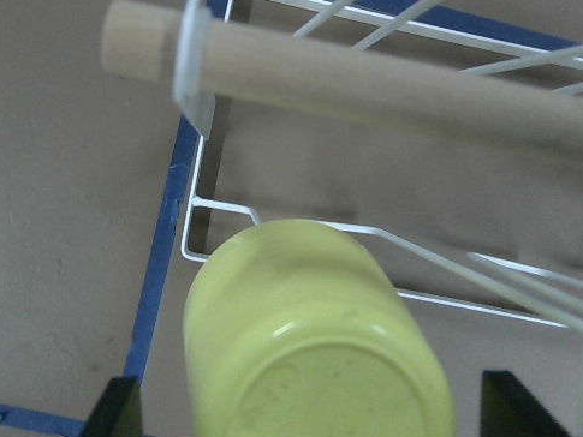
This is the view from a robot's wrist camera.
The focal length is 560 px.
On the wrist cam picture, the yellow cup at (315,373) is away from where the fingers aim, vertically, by 23 mm up.
